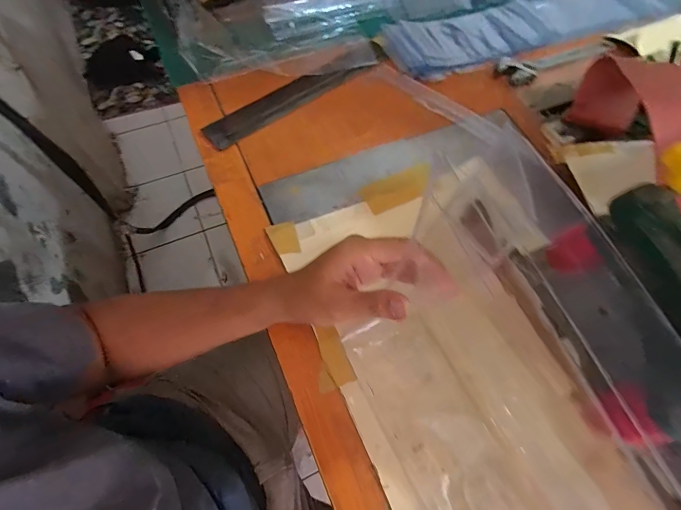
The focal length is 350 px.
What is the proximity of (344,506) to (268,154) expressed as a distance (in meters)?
0.428

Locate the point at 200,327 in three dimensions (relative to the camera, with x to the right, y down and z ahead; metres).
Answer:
(-0.140, 0.073, 0.354)

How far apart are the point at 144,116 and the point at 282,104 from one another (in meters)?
1.473

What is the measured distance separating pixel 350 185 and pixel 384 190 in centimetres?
4.6

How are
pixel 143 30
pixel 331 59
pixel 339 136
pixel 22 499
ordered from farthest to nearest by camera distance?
pixel 143 30 > pixel 331 59 > pixel 339 136 > pixel 22 499

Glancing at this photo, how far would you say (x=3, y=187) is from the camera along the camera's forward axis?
0.802m

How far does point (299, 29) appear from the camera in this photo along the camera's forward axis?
60.1cm

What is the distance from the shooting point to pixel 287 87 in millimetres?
533

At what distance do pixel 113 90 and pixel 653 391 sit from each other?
83.41 inches

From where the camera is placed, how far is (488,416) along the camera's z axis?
1.114ft

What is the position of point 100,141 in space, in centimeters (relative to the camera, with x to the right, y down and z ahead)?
(-99.6, -47.2, 145.9)

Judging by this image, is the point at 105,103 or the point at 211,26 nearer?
the point at 211,26

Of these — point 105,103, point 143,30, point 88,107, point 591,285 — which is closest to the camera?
point 591,285

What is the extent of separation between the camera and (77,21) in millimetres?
1875

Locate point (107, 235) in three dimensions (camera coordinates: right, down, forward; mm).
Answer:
(-760, -64, 1146)

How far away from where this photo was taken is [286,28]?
0.593 m

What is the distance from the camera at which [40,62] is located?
3.826 ft

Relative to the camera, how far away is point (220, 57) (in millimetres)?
515

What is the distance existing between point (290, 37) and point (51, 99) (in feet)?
3.886

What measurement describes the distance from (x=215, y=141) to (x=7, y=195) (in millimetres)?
674

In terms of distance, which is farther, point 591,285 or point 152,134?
point 152,134

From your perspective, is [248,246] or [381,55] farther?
[381,55]

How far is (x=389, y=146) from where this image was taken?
0.492m
